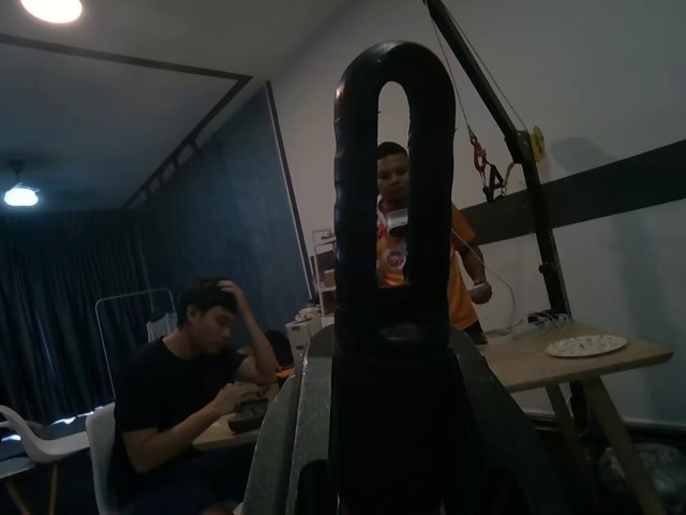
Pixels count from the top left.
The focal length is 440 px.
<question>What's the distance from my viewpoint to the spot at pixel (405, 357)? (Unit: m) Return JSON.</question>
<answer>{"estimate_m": 0.077}</answer>
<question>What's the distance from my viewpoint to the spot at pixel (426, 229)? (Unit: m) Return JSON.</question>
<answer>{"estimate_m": 0.077}</answer>
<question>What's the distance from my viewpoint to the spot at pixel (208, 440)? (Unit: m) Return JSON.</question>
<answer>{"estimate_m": 1.075}</answer>
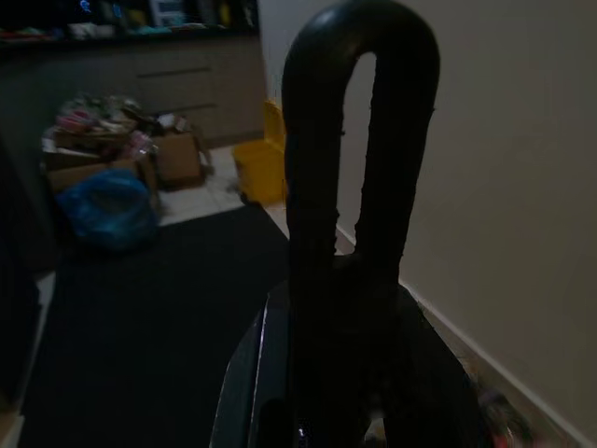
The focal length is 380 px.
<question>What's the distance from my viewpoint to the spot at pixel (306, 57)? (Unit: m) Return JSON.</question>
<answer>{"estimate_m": 0.073}</answer>
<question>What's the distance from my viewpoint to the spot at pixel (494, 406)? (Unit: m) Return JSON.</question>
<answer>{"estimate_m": 0.840}</answer>
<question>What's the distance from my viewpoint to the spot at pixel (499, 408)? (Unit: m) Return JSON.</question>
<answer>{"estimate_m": 0.835}</answer>
